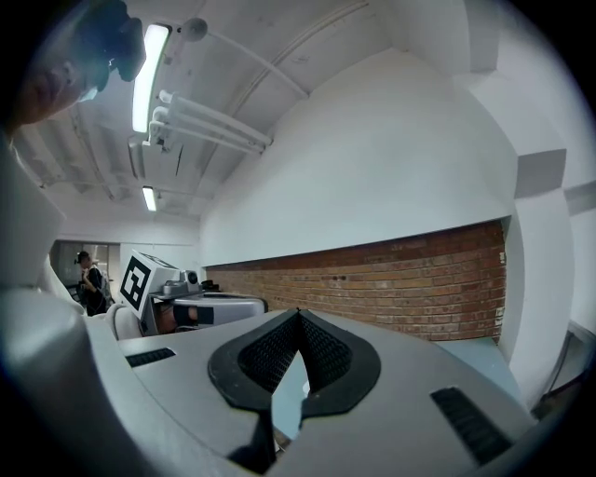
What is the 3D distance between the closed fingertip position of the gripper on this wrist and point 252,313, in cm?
5.9

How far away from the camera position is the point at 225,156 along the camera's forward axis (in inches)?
76.24

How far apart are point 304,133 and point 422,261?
140.7cm

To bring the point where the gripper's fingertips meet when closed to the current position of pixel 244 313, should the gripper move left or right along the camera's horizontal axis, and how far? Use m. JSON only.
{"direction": "left", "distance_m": 0.050}

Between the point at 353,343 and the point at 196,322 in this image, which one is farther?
the point at 196,322

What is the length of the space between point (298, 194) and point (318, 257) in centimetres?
56.3

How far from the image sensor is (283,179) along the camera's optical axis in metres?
1.310

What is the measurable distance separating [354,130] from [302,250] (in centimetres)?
99.2

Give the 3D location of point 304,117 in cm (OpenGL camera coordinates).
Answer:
(7.3, 123.8, -117.4)

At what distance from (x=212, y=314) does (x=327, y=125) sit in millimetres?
1404

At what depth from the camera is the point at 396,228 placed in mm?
672

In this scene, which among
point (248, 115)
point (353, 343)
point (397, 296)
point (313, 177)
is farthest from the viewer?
point (248, 115)

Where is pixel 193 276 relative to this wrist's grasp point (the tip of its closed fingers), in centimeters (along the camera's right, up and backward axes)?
(-14.5, -0.1, -6.8)

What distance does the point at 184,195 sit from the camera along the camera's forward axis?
2.653 meters

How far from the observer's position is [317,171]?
104.5 cm

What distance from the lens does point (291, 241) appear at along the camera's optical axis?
3.881ft

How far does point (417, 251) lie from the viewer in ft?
2.255

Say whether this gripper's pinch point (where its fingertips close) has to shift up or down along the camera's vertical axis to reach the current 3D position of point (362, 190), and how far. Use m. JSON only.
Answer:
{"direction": "up", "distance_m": 0.357}

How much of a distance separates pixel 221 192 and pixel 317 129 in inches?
90.24

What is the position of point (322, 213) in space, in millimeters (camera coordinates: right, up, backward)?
(179, 183, -995)

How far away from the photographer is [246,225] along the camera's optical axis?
1746 millimetres

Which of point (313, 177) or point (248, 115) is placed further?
point (248, 115)

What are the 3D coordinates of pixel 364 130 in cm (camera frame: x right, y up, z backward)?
(46.7, 75.8, -78.8)

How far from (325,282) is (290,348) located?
1078 mm

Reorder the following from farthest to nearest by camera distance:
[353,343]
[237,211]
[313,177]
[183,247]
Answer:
1. [183,247]
2. [237,211]
3. [313,177]
4. [353,343]

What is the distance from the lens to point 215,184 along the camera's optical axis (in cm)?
258.9

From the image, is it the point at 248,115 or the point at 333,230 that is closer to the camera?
the point at 333,230
